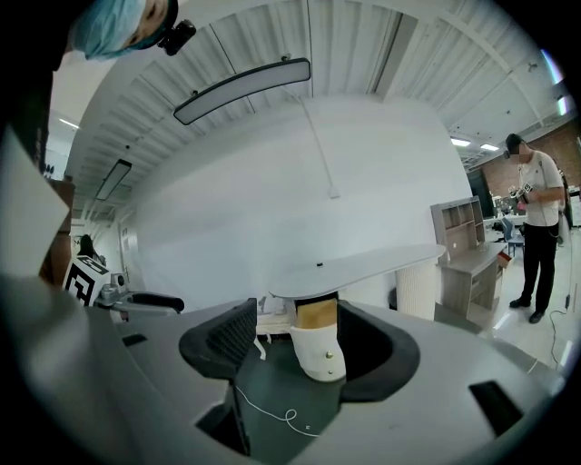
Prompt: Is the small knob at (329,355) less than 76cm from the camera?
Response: Yes

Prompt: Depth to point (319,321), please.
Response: I'd say 70.2cm.

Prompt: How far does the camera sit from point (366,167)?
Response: Approximately 117.3cm.

